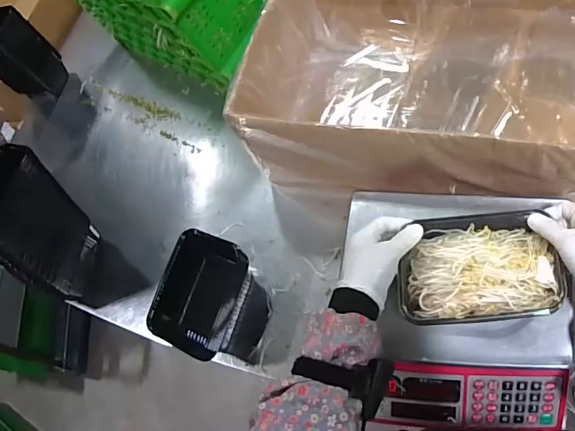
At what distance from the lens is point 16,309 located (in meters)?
1.28

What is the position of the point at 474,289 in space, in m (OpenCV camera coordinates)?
(0.196, 0.082, 0.473)

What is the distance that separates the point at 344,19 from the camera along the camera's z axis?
34.91 inches

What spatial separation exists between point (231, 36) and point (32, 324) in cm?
127.0

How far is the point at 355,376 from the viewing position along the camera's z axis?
0.45 m

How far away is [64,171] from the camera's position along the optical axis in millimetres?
1039

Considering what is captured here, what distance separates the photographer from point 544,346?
1.570 feet

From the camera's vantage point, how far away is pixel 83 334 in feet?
5.63

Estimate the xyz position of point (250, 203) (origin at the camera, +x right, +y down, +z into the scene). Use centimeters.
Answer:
(-6.5, -2.0, 82.6)

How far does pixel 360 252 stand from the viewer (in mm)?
517

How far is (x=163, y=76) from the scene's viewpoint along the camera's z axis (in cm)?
104.7

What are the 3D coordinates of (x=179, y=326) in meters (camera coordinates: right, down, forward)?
(-0.182, 0.177, 0.740)

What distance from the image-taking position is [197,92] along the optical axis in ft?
3.18
